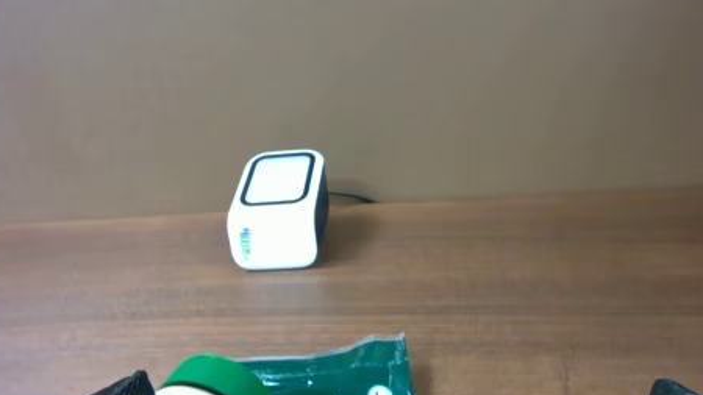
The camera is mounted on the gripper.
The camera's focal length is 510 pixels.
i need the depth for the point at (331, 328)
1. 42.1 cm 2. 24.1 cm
1

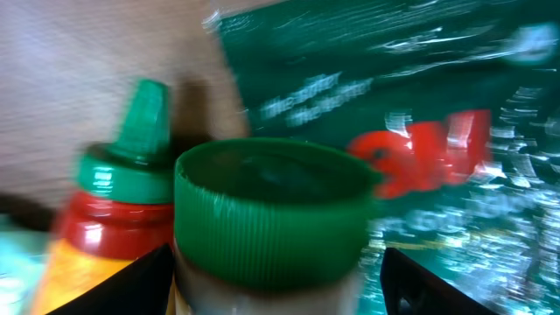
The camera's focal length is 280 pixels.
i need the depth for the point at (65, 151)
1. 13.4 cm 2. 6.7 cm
1

